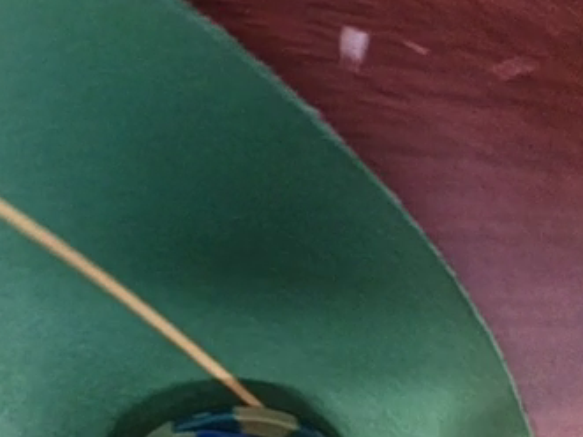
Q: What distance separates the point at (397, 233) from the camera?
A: roughly 8.4 cm
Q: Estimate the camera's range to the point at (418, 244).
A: roughly 8.5 cm
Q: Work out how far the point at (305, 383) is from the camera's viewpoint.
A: roughly 9.2 cm
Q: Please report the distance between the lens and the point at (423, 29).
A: roughly 7.6 cm
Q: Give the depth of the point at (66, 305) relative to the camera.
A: roughly 8.2 cm
